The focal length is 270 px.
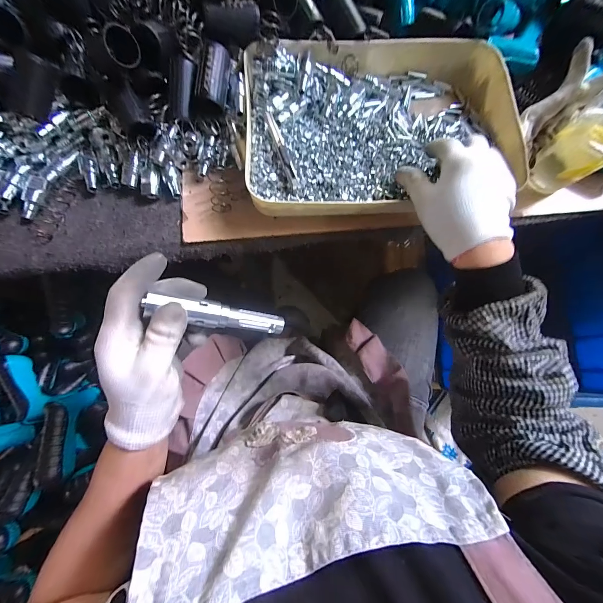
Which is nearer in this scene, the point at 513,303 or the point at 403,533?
the point at 403,533

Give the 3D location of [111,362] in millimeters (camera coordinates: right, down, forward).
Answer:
(-144, 47, 208)

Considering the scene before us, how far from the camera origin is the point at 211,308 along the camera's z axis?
0.806ft

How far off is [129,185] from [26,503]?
46.1 cm

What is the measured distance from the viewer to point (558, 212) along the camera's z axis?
358 mm

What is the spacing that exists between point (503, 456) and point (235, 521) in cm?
24.5

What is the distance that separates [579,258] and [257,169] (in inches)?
26.29

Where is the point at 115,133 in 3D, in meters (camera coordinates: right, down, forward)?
(-0.227, -0.205, 0.335)

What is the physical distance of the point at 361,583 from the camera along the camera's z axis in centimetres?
15.9

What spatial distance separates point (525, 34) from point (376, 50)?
213 mm

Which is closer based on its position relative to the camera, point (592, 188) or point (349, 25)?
point (349, 25)

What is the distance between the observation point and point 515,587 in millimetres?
151

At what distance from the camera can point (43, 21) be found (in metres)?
0.29

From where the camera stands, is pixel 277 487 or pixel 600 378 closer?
pixel 277 487

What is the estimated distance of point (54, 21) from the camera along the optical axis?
0.29 meters

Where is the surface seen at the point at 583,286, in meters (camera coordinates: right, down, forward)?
(0.568, -0.031, 0.553)

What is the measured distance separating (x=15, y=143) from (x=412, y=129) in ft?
1.62

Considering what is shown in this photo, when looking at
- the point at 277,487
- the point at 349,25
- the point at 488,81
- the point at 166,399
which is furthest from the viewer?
the point at 488,81

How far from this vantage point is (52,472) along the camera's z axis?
360mm

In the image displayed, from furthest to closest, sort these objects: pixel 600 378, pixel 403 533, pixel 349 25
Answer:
pixel 600 378, pixel 349 25, pixel 403 533

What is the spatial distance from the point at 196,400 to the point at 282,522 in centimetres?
28.4

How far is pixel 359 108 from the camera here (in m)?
0.36

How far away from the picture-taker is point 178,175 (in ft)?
1.15
